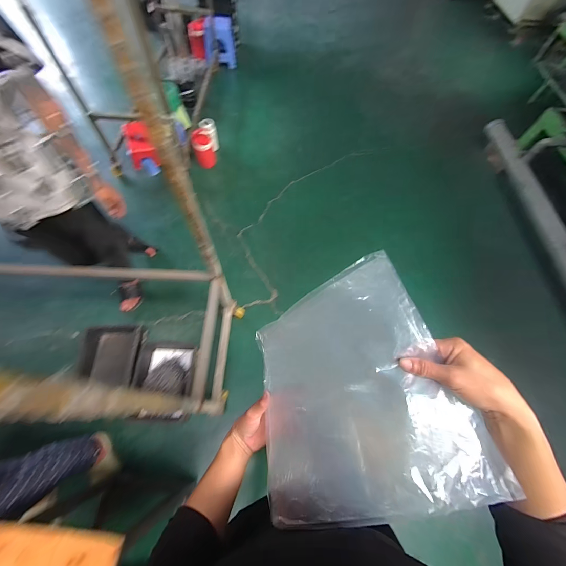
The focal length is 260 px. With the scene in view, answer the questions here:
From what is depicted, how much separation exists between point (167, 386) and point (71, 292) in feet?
2.855

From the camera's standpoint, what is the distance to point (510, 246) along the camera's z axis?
165.0 centimetres

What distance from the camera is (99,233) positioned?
3.382 feet

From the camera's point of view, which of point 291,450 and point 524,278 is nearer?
point 291,450

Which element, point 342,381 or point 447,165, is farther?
point 447,165

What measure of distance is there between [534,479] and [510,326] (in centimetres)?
183.1

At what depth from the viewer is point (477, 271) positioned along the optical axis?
1.752m

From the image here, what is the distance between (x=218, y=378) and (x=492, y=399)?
3.528ft

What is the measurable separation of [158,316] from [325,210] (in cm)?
120.1

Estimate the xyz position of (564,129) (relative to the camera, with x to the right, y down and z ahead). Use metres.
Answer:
(2.033, -1.110, 1.875)

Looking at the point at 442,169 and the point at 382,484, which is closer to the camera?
the point at 382,484

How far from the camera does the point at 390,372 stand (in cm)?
33.1

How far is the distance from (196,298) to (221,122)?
5.257 ft

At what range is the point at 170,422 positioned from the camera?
1.157 meters

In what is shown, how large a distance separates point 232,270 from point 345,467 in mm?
1397

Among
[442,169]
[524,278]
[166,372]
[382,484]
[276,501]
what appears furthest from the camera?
[442,169]

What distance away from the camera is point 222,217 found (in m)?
1.877

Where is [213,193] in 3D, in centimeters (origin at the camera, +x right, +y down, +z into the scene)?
(-47.9, -61.6, 177.7)

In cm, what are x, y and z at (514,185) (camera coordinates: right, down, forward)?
(166.1, -69.9, 186.2)

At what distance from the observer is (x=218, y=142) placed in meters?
2.020

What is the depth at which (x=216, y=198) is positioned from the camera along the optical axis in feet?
5.929

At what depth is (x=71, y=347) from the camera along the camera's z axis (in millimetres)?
1303

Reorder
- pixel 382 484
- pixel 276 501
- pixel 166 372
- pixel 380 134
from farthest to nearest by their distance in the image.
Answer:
pixel 380 134
pixel 166 372
pixel 276 501
pixel 382 484
